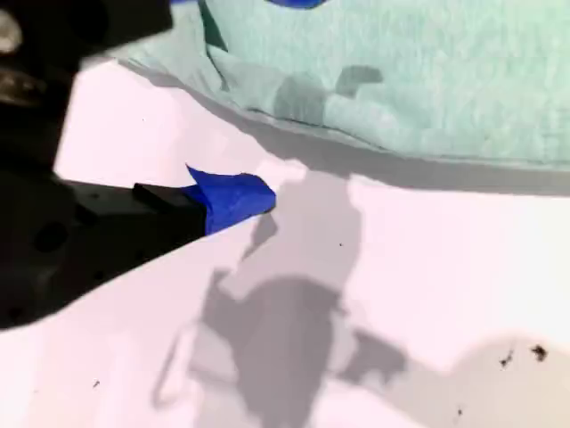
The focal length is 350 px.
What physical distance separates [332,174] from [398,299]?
0.128ft

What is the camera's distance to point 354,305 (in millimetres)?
94

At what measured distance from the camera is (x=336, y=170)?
10.2 centimetres

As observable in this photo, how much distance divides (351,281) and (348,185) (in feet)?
0.087

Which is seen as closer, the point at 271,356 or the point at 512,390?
the point at 512,390

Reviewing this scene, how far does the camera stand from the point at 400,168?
9.1 centimetres

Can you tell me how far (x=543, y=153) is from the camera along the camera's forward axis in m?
0.071

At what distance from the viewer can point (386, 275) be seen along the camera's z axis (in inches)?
3.55

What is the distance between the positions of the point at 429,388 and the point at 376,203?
0.153ft

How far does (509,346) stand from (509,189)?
3.4 cm

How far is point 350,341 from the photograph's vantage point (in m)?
0.094

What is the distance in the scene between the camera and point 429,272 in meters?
0.084

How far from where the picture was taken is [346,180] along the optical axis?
100mm

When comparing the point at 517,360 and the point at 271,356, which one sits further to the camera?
the point at 271,356

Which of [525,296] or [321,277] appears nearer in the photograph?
[525,296]

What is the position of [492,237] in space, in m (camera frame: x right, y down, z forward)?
(0.046, 0.004, 0.078)

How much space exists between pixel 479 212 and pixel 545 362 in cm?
3.3

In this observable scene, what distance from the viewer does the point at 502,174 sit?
0.257ft

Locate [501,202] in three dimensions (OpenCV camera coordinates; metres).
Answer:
(0.048, -0.004, 0.078)

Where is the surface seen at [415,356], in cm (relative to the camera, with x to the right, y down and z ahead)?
(3.1, 3.3, 8.4)
